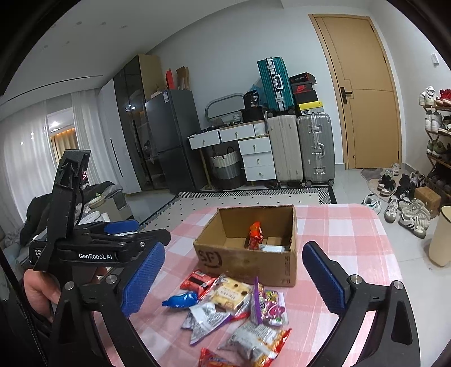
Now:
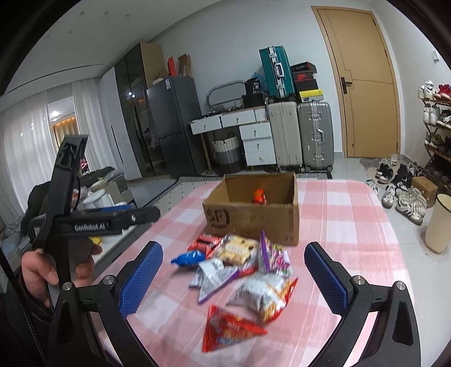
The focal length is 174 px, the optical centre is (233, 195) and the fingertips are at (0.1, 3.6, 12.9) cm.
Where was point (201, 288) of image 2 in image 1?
[193, 332]
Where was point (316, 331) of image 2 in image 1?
out of view
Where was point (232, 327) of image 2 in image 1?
out of view
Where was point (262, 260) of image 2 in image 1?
[254, 311]
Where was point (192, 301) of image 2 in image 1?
[185, 342]
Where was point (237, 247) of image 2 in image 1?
[230, 292]
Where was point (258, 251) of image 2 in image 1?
[251, 299]
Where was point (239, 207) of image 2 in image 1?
[231, 251]
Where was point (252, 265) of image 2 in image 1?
[246, 310]
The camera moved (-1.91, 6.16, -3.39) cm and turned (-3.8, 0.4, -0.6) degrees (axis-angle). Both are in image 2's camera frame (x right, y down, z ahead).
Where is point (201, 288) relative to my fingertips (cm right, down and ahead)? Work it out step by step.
Same point in image 1: (193, 332)
Lens distortion: too large to triangulate
Estimated depth ≈ 29.4 cm
Right of the camera ≈ -6.0 cm
Down from the camera ≈ 17.8 cm
From the fingertips = (right, down, depth) − fingertips = (-6.0, 17.8, 29.4) − (0.1, 3.6, 12.9) = (-6.1, 14.2, 16.5) cm
Between the fingers? no
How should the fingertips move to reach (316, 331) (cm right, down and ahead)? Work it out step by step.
Same point in image 1: out of view, so can't triangulate
Estimated depth ≈ 18.6 cm
Right of the camera ≈ 13.3 cm
Down from the camera ≈ 21.6 cm
From the fingertips = (right, down, depth) − fingertips = (13.3, 21.6, 18.6) − (0.1, 3.6, 12.9) = (13.2, 18.0, 5.7) cm
Between the fingers? no
